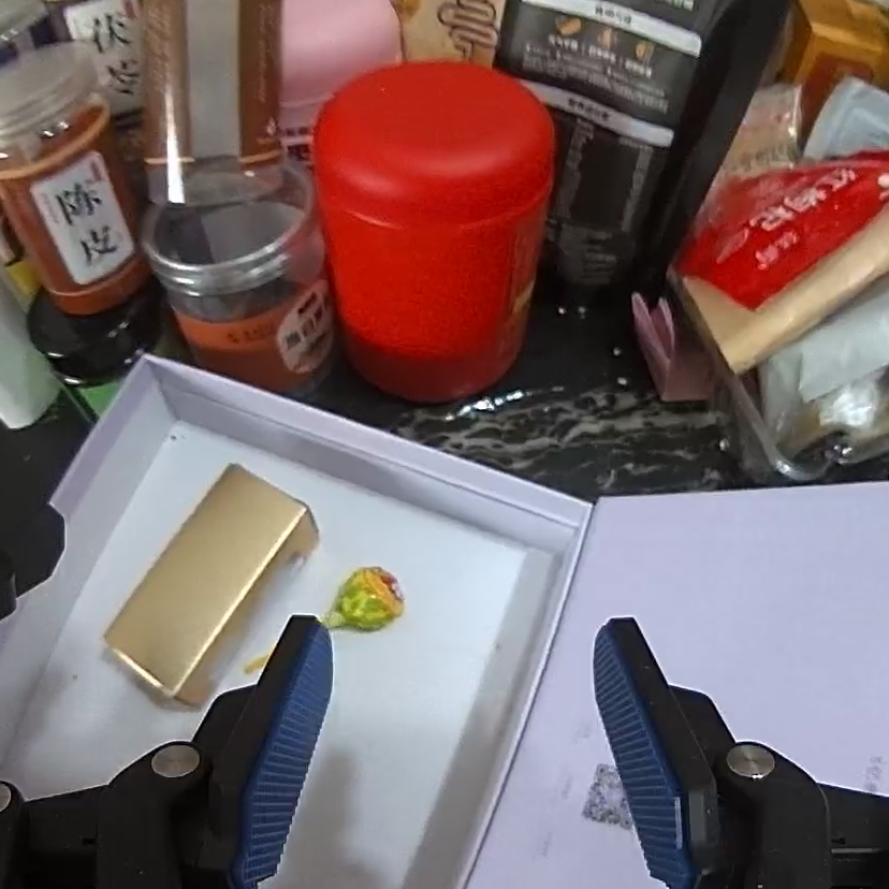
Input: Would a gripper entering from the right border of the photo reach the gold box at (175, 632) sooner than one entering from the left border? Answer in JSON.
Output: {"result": "no"}
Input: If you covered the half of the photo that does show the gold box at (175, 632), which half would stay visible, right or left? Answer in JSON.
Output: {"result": "right"}
